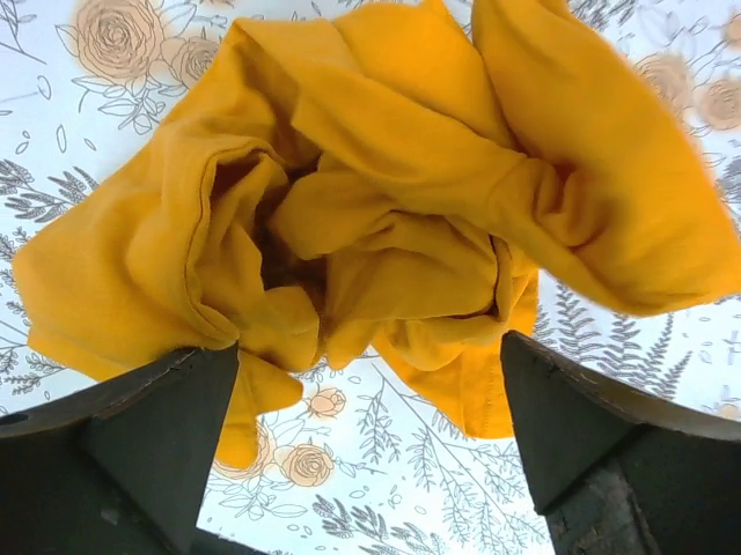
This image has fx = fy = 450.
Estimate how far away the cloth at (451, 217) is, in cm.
12.6
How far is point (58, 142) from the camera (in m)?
0.222
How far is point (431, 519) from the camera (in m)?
0.269
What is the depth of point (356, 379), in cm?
25.2
